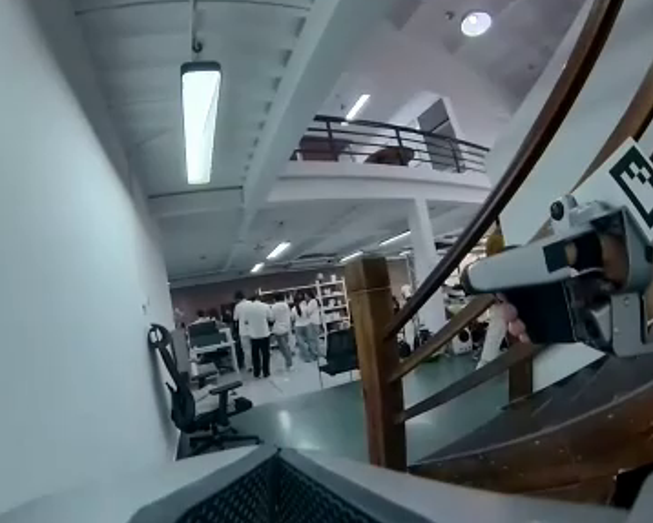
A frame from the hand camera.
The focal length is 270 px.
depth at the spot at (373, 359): 1328 mm
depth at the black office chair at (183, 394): 1603 mm
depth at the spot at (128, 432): 868 mm
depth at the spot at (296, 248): 5091 mm
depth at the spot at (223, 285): 5285 mm
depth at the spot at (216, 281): 5239 mm
